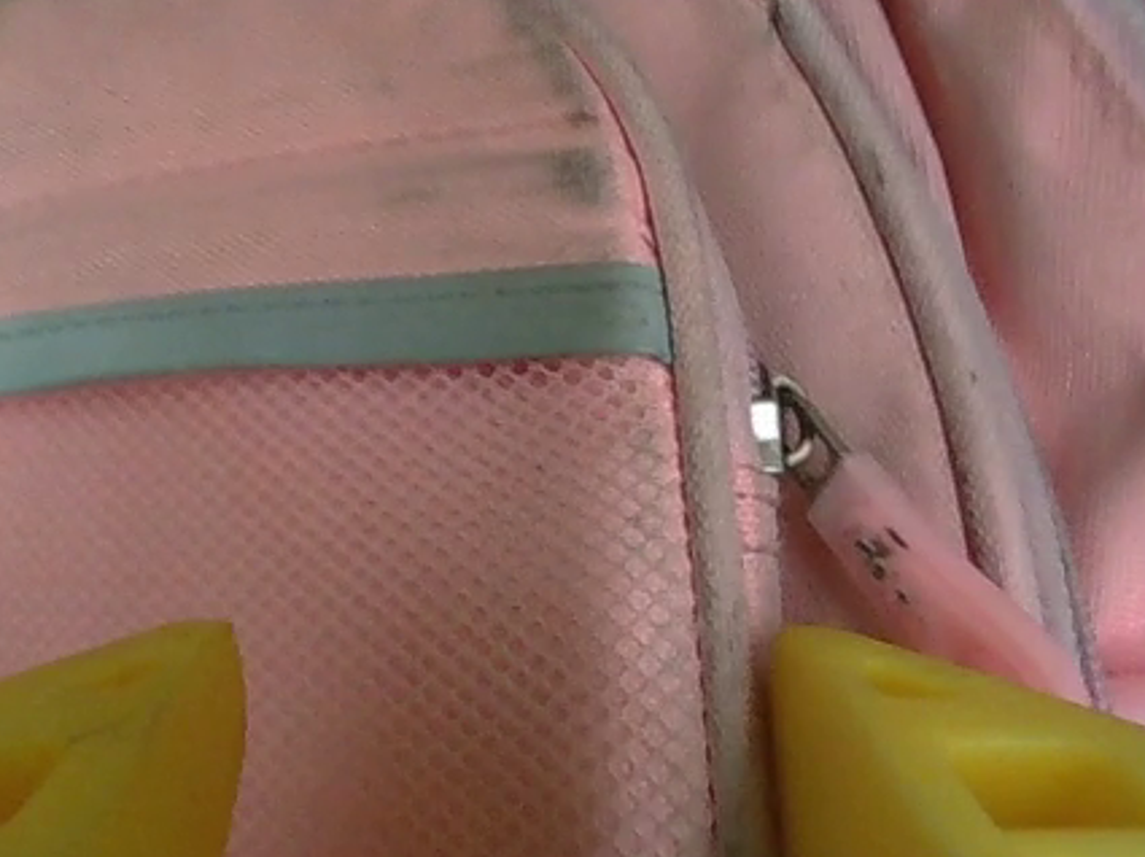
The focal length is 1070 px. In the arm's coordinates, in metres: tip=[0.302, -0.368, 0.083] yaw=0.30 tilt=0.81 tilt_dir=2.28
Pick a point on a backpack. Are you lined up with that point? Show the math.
Backpack: pixel (510, 179)
Where the gripper would land if lowered vertically: (510, 680)
Error right in the image ≈ -0.001 m
Error up in the image ≈ 0.048 m
Image right, in the arm's axes = (cos(yaw), sin(yaw)) = (cos(0.30), sin(0.30)) = (0.955, 0.296)
Image up, in the arm's axes = (-sin(yaw), cos(yaw)) = (-0.296, 0.955)
Move = error right * image right + error up * image up = -0.001 * (0.955, 0.296) + 0.048 * (-0.296, 0.955) = (-0.015, 0.046) m
Goal = tip + move = (0.302, -0.368) + (-0.015, 0.046) = (0.287, -0.322) m
Length of the move = sqrt((-0.015)^2 + 0.046^2) = 0.048 m
Lined up (within 0.02 m)? 0.048 >= 0.02, so no
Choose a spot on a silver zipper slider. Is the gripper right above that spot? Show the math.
Silver zipper slider: pixel (823, 451)
Where the gripper would land if lowered vertically: (510, 680)
Error right in the image ≈ 0.026 m
Error up in the image ≈ 0.021 m
Image right, in the arm's axes = (cos(yaw), sin(yaw)) = (cos(0.30), sin(0.30)) = (0.955, 0.296)
Image up, in the arm's axes = (-sin(yaw), cos(yaw)) = (-0.296, 0.955)
Move = error right * image right + error up * image up = 0.026 * (0.955, 0.296) + 0.021 * (-0.296, 0.955) = (0.019, 0.028) m
Goal = tip + move = (0.302, -0.368) + (0.019, 0.028) = (0.321, -0.340) m
Length of the move = sqrt(0.019^2 + 0.028^2) = 0.034 m
Lined up (within 0.02 m)? 0.034 >= 0.02, so no
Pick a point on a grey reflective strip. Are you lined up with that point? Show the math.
Grey reflective strip: pixel (572, 308)
Where the gripper would land if lowered vertically: (510, 680)
Error right in the image ≈ 0.006 m
Error up in the image ≈ 0.034 m
Image right, in the arm's axes = (cos(yaw), sin(yaw)) = (cos(0.30), sin(0.30)) = (0.955, 0.296)
Image up, in the arm's axes = (-sin(yaw), cos(yaw)) = (-0.296, 0.955)
Move = error right * image right + error up * image up = 0.006 * (0.955, 0.296) + 0.034 * (-0.296, 0.955) = (-0.004, 0.034) m
Goal = tip + move = (0.302, -0.368) + (-0.004, 0.034) = (0.298, -0.334) m
Length of the move = sqrt((-0.004)^2 + 0.034^2) = 0.034 m
Lined up (within 0.02 m)? 0.034 >= 0.02, so no
